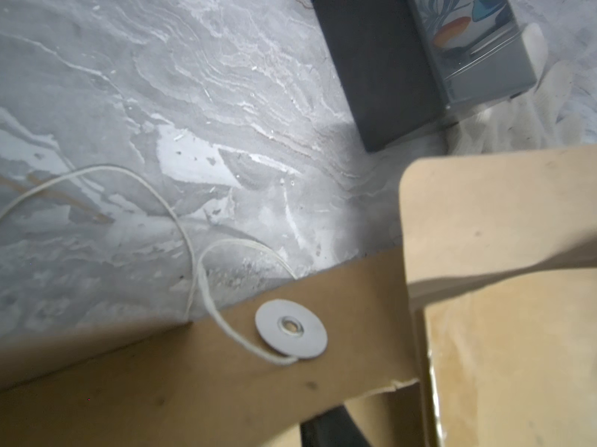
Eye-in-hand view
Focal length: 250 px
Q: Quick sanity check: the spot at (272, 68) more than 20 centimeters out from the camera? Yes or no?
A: No.
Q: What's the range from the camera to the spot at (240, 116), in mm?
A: Roughly 107 millimeters.
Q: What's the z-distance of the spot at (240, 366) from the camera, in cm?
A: That's 7.3 centimeters.
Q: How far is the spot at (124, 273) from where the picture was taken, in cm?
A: 8.3 centimeters from the camera.
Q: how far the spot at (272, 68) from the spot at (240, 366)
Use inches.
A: Close to 4.6 inches.
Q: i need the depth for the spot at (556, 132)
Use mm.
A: About 210 millimeters from the camera.
